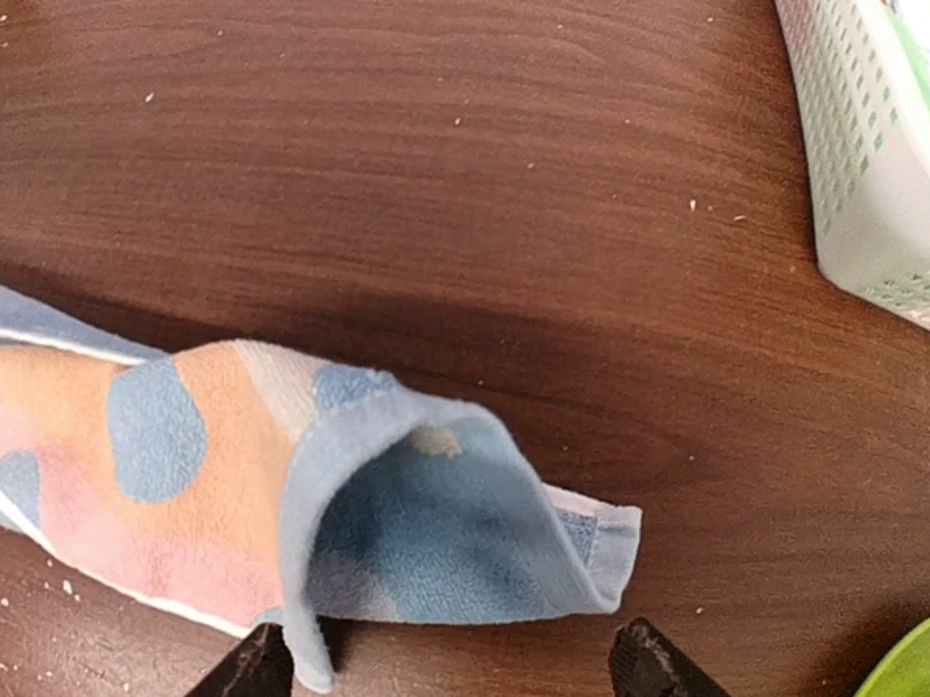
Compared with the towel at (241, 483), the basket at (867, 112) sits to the right in the photo.
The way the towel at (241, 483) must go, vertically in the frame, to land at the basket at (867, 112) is up.
